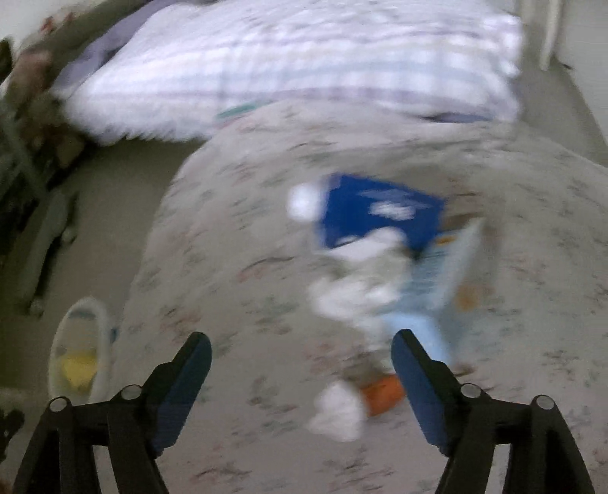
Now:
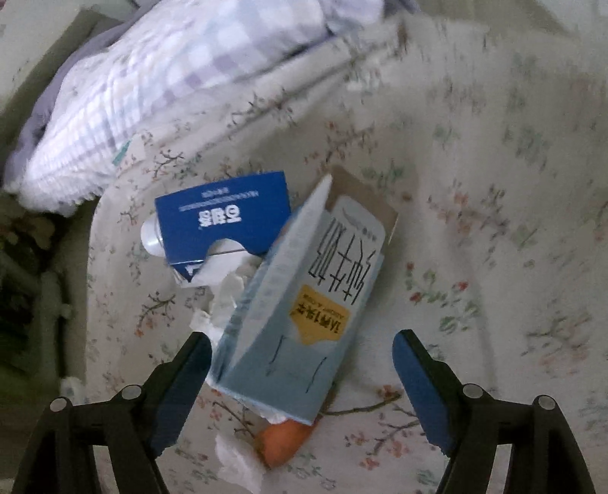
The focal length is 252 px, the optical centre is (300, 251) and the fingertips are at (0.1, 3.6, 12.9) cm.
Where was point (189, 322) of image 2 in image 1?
[310, 284]
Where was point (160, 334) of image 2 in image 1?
[270, 286]
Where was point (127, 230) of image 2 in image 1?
[236, 182]
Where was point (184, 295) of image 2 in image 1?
[308, 259]
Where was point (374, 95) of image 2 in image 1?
[483, 171]
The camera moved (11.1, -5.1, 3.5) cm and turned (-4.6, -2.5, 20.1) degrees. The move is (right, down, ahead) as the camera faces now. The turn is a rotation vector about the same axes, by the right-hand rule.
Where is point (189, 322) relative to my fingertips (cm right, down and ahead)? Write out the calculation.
Match in image 1: (310, 284)
Lens distortion: too large to triangulate
Depth by eye ≈ 17.5 cm
Right of the camera ≈ -8.5 cm
Down from the camera ≈ 5.4 cm
Offset = (right, down, depth) - fingertips = (-8.5, 5.4, 17.5) - (0.1, 3.6, 12.9) = (-8.6, 1.8, 4.6) cm
Is that point where the fingertips would close? no
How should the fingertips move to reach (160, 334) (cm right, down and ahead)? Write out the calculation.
Match in image 1: (270, 286)
Lens distortion: too large to triangulate
Depth by eye ≈ 18.2 cm
Right of the camera ≈ -11.9 cm
Down from the camera ≈ 7.1 cm
Offset = (right, down, depth) - fingertips = (-11.9, 7.1, 18.2) - (0.1, 3.6, 12.9) = (-12.0, 3.5, 5.3) cm
Is that point where the fingertips would close? no
